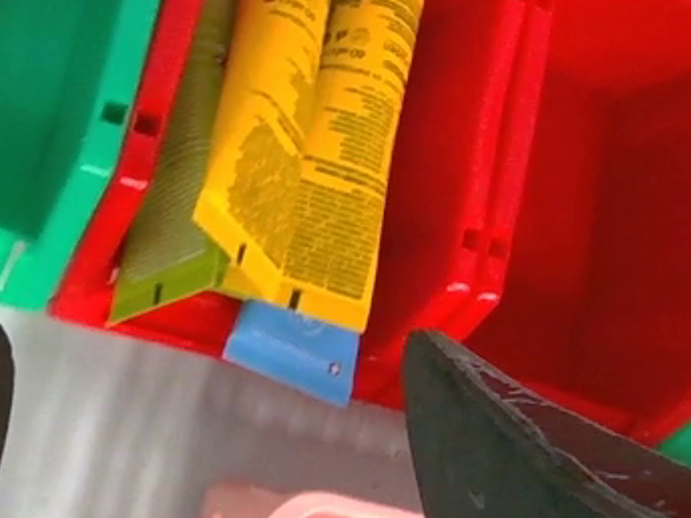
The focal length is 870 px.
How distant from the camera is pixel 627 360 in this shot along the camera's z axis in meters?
0.374

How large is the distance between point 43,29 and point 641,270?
10.20 inches

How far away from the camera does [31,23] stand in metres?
0.296

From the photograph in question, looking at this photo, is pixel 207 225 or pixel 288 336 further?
pixel 288 336

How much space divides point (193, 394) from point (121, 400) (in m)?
0.028

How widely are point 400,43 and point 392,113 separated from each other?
0.084ft

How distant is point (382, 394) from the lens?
312 mm

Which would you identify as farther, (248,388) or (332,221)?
(248,388)

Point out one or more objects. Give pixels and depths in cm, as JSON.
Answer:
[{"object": "red plastic bin", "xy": [465, 143], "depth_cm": 29.5}, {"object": "olive-green tube", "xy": [169, 213], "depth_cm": 25.3}]

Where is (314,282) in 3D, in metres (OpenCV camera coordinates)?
(-0.011, 0.007, 0.271)

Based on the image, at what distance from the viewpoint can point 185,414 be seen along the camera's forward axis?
315 mm

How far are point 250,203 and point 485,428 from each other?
145 mm

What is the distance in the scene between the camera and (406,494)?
0.359m

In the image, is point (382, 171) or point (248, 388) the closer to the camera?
point (382, 171)

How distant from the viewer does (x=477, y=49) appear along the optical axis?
30.4cm

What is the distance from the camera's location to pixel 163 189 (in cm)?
25.6

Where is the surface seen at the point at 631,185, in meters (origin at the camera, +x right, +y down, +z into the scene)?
(0.122, -0.032, 0.397)

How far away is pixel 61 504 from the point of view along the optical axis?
0.953 feet
